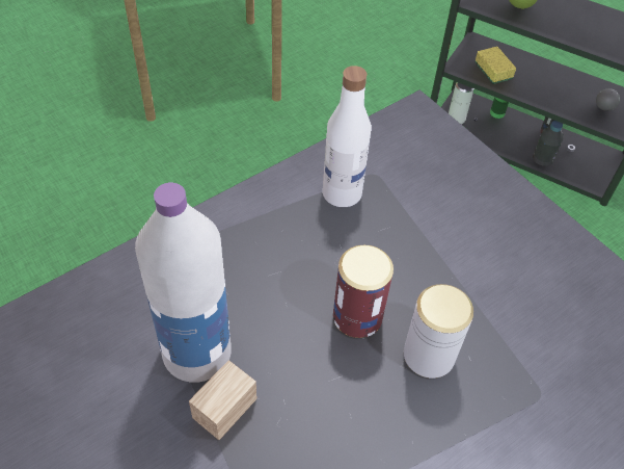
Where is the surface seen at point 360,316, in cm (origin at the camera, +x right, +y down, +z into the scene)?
(6.1, 10.2, 92.9)

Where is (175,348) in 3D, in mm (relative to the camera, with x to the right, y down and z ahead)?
(-158, 133, 865)

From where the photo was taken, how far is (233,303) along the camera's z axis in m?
1.001

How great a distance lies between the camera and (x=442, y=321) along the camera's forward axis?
0.855 meters

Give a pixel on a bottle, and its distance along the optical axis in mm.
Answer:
[347, 142], 999 mm

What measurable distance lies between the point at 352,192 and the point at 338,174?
47 mm

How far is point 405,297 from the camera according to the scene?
1.017 meters

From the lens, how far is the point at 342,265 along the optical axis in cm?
89.6

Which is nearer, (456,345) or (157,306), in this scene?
(157,306)

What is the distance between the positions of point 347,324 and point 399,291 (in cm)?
10.7

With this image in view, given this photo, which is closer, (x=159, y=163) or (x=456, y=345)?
(x=456, y=345)

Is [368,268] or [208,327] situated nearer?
[208,327]

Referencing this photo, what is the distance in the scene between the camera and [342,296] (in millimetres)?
918

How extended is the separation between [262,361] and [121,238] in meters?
1.063

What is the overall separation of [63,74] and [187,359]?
1659 millimetres

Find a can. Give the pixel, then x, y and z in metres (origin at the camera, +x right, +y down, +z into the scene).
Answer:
(361, 290), at (0.059, 0.066, 0.882)

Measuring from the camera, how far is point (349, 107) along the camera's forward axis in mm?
968

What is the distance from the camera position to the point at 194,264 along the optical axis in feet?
2.441

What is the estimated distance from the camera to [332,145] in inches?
40.00
